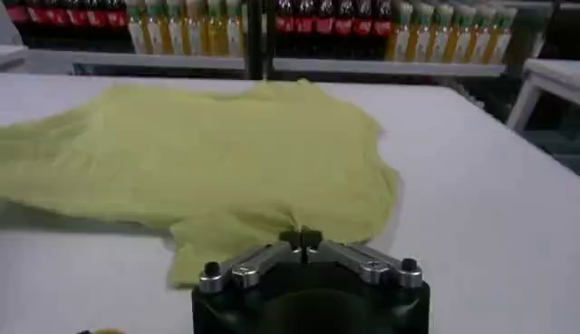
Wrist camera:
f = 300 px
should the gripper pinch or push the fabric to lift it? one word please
pinch
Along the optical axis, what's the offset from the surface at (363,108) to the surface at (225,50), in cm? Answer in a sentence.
Along the viewing axis, the surface at (225,50) lies beyond the surface at (363,108) by 57.0 centimetres.
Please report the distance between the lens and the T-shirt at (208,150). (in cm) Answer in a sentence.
The camera sees the T-shirt at (208,150) at a depth of 41.0 centimetres.
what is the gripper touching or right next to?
the gripper's tips are right at the near edge of the yellow-green garment.
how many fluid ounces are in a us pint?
16 fluid ounces
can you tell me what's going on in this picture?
a robot gripper is at the edge of a yellow-green garment spread on a white table, with shelves of bottled drinks in the background.
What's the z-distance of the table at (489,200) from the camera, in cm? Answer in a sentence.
From the look of it, the table at (489,200) is 34.5 centimetres from the camera.
